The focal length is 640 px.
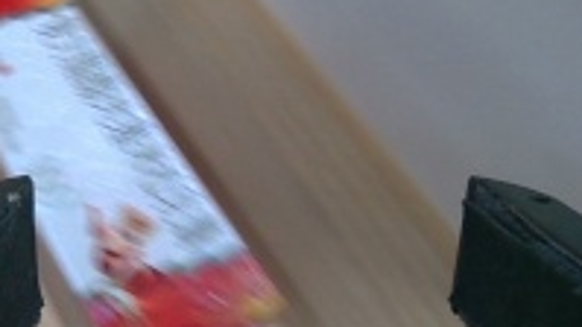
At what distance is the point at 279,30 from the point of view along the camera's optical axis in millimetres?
213

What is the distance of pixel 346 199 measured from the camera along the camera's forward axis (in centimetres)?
18.9

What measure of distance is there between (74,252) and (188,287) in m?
0.030

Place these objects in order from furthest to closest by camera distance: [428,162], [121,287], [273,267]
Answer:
[428,162]
[273,267]
[121,287]

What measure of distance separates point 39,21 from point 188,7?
0.172 feet

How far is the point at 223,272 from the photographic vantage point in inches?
6.21

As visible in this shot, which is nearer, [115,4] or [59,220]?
[59,220]

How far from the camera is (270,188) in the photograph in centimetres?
18.7

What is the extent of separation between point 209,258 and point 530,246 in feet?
0.287

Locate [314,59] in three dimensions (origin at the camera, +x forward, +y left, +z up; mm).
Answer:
(209, -7, 33)

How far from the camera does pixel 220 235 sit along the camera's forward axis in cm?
16.1

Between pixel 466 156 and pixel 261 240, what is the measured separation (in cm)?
6.7

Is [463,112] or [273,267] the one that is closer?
[273,267]

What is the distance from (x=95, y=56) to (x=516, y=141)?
0.418 ft

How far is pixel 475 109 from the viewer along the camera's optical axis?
206 millimetres

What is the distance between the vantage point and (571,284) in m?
0.081

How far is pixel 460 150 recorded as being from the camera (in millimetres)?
200

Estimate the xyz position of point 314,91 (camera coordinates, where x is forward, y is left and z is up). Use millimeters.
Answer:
(204, -6, 22)

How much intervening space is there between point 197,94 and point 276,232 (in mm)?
51

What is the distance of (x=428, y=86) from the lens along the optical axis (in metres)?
0.208

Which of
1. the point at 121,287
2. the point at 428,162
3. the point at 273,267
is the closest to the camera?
the point at 121,287

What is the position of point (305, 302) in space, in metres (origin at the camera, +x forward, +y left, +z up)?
(0.174, -0.003, -0.038)

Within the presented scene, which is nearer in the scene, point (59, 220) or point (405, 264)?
point (59, 220)
